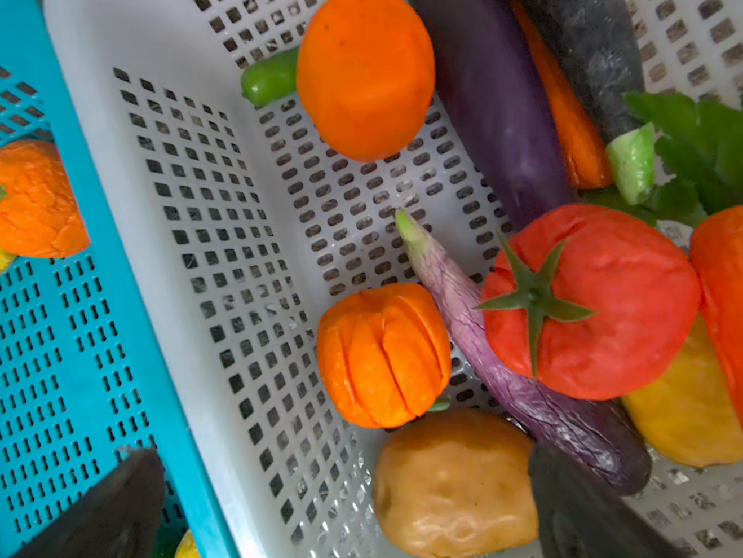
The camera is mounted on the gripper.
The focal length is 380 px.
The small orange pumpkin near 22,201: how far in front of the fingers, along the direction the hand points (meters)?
0.138 m.
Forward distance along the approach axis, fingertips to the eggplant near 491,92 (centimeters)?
13.8 cm.
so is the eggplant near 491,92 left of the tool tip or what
Nope.
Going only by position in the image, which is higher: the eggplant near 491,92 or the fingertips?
The eggplant near 491,92.
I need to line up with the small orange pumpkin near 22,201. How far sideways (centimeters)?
Left by 17.7 cm.
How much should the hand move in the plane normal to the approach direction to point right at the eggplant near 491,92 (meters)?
Right by 0.075 m / up by 0.069 m.
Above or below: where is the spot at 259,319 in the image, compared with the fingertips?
Above.
